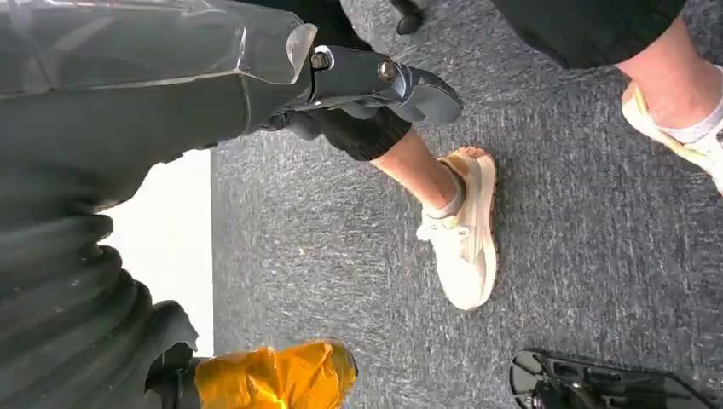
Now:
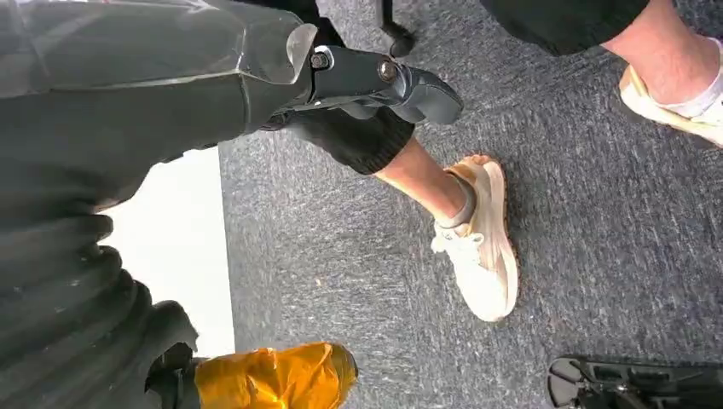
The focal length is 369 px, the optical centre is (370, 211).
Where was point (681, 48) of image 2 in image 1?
[687, 77]
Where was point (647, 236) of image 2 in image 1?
[623, 248]
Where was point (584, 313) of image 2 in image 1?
[553, 312]
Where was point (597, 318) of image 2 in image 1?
[564, 318]
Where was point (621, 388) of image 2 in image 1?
[575, 385]
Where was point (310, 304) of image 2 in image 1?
[291, 271]
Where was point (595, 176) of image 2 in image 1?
[584, 184]
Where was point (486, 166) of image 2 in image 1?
[480, 160]
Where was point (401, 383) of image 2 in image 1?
[372, 356]
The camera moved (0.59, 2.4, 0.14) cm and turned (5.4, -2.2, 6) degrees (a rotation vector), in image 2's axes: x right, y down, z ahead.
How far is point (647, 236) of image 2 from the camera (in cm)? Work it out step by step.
Same point in image 1: (623, 248)
Lens distortion: small
Corrected for the turn = (623, 248) rotated by (-5.4, 2.2, -6) degrees = (652, 256)
Parallax in y = 256 - 236 = 20 px
Pixels from centre = 256 - 211 = 45 px
Depth = (focal length * move down - pixels from centre * move ahead) / parallax = (369 * 2.4 - 45 * 0.14) / 20 = (885.6 - 6.3) / 20 = 879.3 / 20 = 44.0 cm
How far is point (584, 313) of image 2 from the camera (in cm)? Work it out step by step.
Same point in image 1: (553, 312)
Lens distortion: small
Corrected for the turn = (553, 312) rotated by (-5.4, 2.2, -6) degrees = (589, 331)
Parallax in y = 331 - 313 = 18 px
Pixels from centre = 331 - 211 = 120 px
Depth = (focal length * move down - pixels from centre * move ahead) / parallax = (369 * 2.4 - 120 * 0.14) / 18 = (885.6 - 16.8) / 18 = 868.8 / 18 = 48.3 cm
